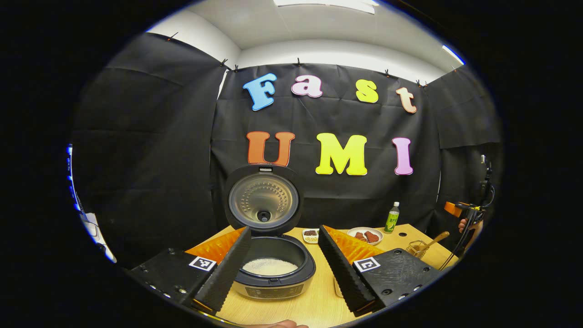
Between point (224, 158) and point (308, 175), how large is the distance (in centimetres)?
57.0

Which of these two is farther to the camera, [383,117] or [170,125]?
[383,117]

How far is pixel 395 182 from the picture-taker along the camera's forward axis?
75.5 centimetres

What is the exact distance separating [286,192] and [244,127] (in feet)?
2.43

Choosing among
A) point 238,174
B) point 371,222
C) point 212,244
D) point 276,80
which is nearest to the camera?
point 212,244

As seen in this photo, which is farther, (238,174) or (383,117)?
(383,117)

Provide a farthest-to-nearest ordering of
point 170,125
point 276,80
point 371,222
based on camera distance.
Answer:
point 276,80, point 371,222, point 170,125

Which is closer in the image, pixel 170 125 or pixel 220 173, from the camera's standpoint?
pixel 170 125

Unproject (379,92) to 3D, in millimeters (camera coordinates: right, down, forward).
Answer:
(673, -622, 804)

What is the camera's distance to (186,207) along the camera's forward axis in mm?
726

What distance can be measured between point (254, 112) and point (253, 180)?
766 mm

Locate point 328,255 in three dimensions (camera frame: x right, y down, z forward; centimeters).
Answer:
(3.4, 9.1, 10.2)

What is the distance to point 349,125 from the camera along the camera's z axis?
838 millimetres

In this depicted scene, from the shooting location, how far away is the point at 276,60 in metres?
1.04

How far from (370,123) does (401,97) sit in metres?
0.44

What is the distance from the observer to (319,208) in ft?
2.70

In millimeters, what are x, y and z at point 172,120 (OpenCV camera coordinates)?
(-719, -308, 634)

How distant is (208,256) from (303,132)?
2.848ft

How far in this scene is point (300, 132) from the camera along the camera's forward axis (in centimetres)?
87.7

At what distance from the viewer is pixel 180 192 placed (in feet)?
2.29

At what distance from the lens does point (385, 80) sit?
0.78 metres

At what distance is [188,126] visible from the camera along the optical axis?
747 mm

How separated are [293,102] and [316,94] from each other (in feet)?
0.57
